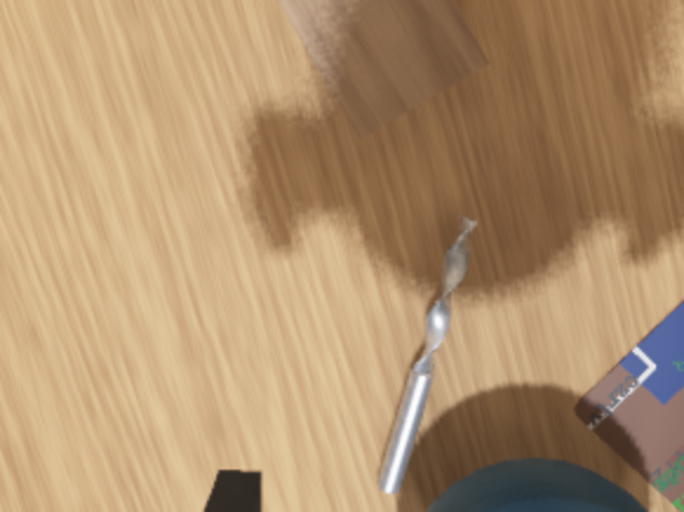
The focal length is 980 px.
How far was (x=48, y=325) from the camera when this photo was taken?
25.8 cm

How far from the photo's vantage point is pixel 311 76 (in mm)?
244

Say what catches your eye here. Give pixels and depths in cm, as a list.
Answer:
- block [377,19]: 20.3 cm

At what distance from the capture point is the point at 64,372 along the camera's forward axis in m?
0.261

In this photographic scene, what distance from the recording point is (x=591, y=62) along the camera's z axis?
24.4 centimetres

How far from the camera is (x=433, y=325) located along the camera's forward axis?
9.97 inches

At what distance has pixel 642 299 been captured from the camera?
0.840ft

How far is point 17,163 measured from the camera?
0.249 m

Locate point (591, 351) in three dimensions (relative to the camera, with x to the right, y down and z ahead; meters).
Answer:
(0.065, 0.025, 0.259)

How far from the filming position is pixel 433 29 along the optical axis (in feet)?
0.667
